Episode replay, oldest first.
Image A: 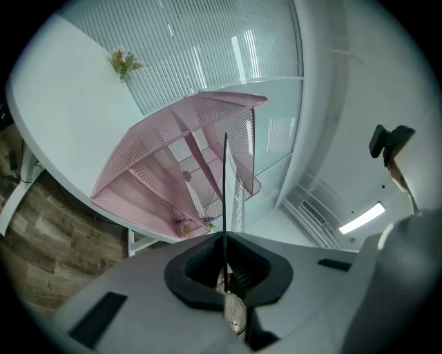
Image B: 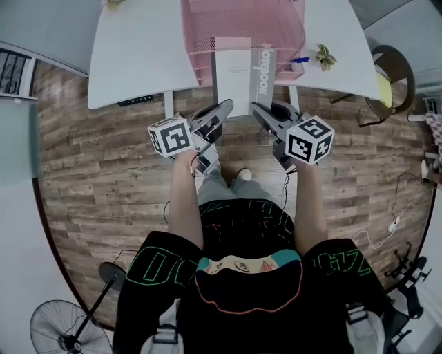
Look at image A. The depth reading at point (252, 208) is 7 ft.
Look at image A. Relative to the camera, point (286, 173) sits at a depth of 6 ft.
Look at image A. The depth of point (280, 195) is 8 ft.
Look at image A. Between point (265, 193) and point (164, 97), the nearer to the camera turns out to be point (164, 97).
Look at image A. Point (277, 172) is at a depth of 5 ft.
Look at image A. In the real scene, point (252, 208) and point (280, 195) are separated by 3 ft, point to point.
